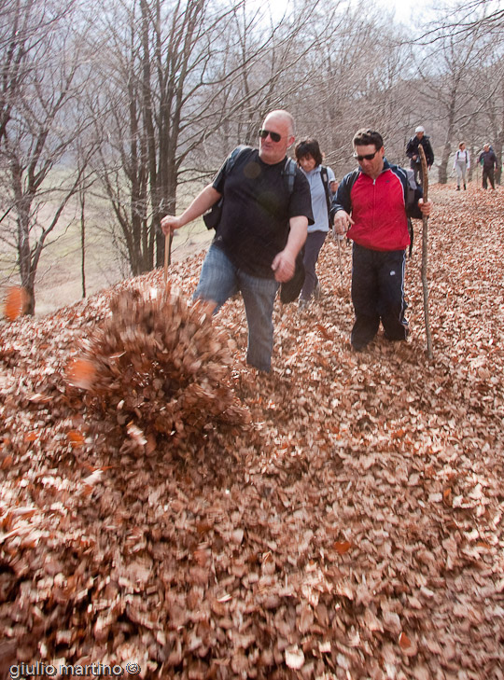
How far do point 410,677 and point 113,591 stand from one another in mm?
1538

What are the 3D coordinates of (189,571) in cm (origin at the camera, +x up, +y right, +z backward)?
(-131, -36, -259)

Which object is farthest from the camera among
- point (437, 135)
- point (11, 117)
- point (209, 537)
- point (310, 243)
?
point (437, 135)

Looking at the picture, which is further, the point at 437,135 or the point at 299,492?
the point at 437,135

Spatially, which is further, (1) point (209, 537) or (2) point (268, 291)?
(2) point (268, 291)

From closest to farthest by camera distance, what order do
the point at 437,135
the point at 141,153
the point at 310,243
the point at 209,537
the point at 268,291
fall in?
the point at 209,537, the point at 268,291, the point at 310,243, the point at 141,153, the point at 437,135

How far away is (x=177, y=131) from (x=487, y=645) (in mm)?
13805

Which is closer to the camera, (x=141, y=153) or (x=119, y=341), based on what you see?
(x=119, y=341)

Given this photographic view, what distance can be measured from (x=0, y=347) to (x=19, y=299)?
10.7 meters

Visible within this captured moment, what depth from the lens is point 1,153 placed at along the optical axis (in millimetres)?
10969

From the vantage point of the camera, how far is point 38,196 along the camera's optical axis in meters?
13.4

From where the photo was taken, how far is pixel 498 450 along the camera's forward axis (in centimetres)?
410

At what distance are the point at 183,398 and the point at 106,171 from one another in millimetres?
13103

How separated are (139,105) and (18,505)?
13.7 metres

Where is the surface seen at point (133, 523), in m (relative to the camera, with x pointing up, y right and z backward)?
(-1.11, -0.71, -2.76)

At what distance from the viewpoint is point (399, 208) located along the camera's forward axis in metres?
4.96

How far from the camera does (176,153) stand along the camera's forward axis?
49.8 feet

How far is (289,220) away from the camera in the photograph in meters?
3.85

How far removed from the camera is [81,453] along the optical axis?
10.2 ft

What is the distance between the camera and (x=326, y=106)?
1306cm

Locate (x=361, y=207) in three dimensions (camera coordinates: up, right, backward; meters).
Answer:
(1.46, 1.21, -5.07)

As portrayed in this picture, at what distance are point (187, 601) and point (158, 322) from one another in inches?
69.5

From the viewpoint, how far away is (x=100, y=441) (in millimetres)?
3180
